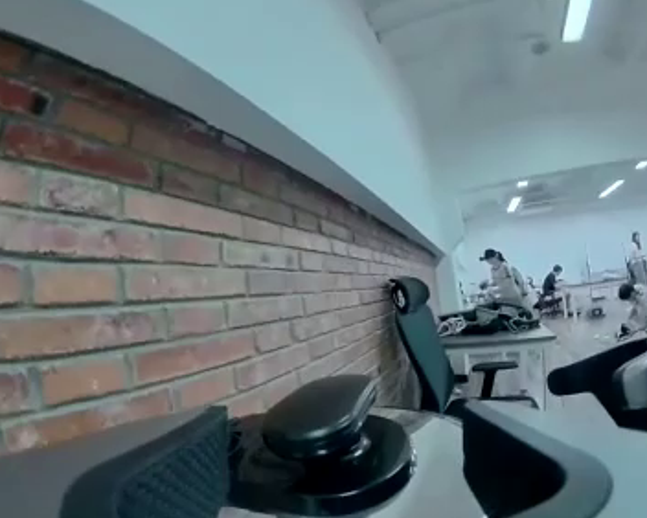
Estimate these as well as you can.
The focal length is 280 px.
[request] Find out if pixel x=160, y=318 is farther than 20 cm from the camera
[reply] yes
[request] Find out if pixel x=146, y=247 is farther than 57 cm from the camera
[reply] no
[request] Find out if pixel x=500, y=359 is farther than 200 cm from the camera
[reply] no
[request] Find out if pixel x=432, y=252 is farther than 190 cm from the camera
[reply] yes
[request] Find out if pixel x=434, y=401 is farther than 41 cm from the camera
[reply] yes
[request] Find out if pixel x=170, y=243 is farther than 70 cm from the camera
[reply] no
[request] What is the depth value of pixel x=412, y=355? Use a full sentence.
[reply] In camera coordinates, pixel x=412, y=355 has a depth of 103.4 cm.
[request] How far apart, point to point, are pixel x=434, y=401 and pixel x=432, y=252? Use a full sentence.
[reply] As the crow flies, pixel x=434, y=401 to pixel x=432, y=252 is 180.4 cm.
